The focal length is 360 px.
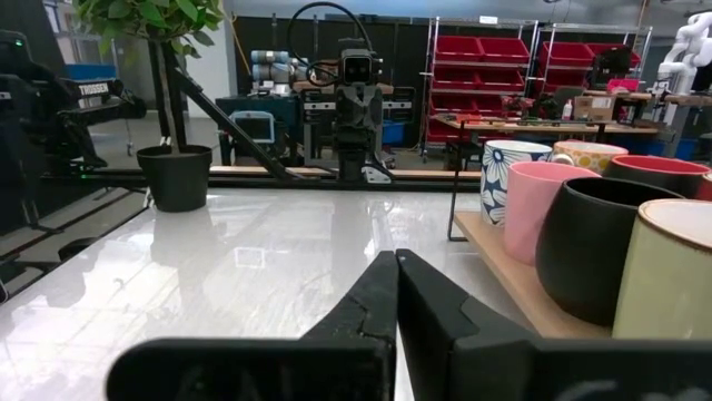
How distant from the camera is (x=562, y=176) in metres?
0.393

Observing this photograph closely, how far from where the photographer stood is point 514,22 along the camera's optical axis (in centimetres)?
366.8

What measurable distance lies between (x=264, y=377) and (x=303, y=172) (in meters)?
0.786

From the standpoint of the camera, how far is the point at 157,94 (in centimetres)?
66.4

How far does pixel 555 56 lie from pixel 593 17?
0.898 metres

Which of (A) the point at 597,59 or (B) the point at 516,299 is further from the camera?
(A) the point at 597,59

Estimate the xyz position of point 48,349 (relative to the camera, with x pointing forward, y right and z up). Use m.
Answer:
(0.310, -0.270, -0.127)

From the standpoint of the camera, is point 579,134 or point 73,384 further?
point 579,134

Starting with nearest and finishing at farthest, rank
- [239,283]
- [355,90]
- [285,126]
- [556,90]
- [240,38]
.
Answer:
[239,283]
[355,90]
[285,126]
[556,90]
[240,38]

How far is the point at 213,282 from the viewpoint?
41.6cm

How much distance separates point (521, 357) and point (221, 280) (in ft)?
1.409

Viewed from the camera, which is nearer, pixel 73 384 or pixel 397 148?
pixel 73 384

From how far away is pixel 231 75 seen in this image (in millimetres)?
4194

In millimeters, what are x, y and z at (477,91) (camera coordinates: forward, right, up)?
(3684, 1225, 1138)

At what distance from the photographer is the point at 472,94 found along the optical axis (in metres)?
3.702

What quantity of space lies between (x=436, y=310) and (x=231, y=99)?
2.994 meters

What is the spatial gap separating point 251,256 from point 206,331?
145 millimetres

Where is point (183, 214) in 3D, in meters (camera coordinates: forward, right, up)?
(0.602, -0.295, -0.019)

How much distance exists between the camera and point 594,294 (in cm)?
26.5

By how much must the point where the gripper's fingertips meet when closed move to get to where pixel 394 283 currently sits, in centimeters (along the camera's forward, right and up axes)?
(-2.9, -0.3, 0.0)

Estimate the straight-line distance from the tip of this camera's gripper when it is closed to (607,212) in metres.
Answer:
0.217

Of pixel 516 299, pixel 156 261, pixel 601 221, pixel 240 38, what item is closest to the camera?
pixel 601 221

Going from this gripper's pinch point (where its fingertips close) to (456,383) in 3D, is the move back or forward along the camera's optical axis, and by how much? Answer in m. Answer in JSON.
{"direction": "back", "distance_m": 0.052}

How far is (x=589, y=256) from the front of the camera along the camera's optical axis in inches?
10.25

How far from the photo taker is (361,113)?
53.3 centimetres

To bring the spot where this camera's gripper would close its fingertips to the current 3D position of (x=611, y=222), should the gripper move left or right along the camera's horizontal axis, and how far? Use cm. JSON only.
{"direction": "right", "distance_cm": 16.6}

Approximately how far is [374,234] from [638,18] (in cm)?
499.2
